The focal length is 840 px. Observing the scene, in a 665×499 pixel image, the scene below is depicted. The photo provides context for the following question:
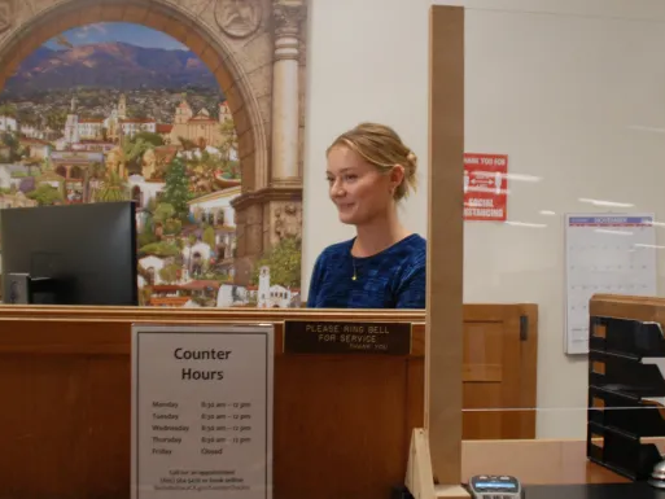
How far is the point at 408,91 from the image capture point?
3392mm

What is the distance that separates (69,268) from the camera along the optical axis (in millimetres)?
1565

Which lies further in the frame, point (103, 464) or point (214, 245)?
point (214, 245)

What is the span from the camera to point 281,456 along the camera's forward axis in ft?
3.79

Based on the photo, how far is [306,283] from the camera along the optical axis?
3382mm

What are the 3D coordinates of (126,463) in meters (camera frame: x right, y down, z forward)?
(-0.27, 0.28, 1.14)

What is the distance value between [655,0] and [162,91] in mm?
2103

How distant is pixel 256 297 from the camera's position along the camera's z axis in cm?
340

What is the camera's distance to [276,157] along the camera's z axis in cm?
339

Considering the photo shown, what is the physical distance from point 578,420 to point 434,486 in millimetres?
332

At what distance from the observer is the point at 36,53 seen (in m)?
3.40

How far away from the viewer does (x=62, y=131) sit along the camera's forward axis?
11.1ft

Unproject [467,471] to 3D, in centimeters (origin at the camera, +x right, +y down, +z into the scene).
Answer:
(20, 32, 122)

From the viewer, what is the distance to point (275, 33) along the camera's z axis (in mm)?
3420

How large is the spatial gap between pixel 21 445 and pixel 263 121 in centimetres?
240

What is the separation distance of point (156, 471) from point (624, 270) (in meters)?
0.72

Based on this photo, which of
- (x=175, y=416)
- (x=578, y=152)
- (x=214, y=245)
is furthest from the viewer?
(x=214, y=245)

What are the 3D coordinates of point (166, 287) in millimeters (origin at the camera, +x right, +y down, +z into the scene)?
(-660, 150, 3409)

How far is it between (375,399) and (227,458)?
0.75 ft

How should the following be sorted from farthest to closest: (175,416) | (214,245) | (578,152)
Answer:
(214,245) > (578,152) > (175,416)

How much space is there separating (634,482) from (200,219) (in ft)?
7.98

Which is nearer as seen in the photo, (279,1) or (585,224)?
(585,224)

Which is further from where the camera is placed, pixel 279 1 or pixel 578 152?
pixel 279 1
